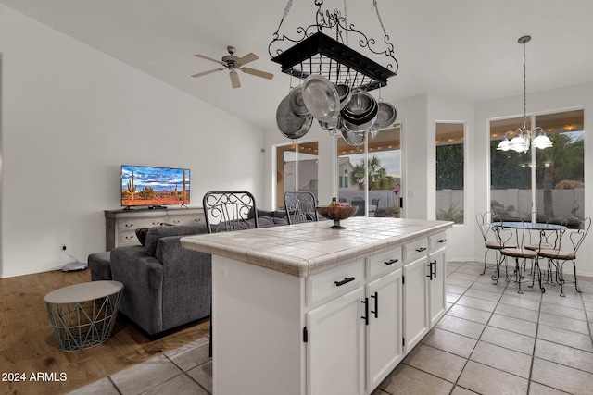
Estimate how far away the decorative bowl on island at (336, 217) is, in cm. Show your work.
Edge pixels: (318, 214), (356, 207)
True span ≈ 28.2 cm
Span in pixels = √((356 − 318)² + (214 − 207)²) = 39 px
Focal length ≈ 300 px
Depth = focal length × true span ÷ span in pixels = 300 × 28.2 ÷ 39 = 216.9 cm
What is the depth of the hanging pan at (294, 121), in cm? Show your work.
Edge pixels: (278, 105), (308, 131)
True span ≈ 29.9 cm
Span in pixels = √((308 − 278)² + (131 − 105)²) = 40 px
Depth = focal length × true span ÷ span in pixels = 300 × 29.9 ÷ 40 = 224.2 cm
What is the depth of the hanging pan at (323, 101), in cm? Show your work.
Edge pixels: (321, 75), (321, 121)
True span ≈ 28.7 cm
Span in pixels = 121 − 75 = 46 px
Depth = focal length × true span ÷ span in pixels = 300 × 28.7 ÷ 46 = 187.2 cm
